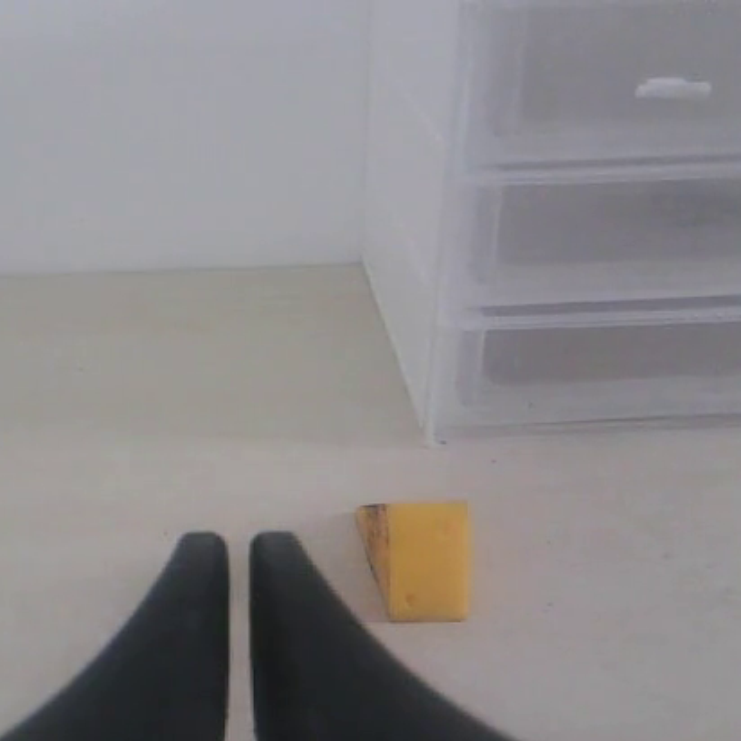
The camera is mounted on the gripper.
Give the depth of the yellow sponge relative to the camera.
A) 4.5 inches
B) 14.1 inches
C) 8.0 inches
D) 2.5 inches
B
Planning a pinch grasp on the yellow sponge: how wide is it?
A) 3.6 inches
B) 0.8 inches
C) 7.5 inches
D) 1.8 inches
D
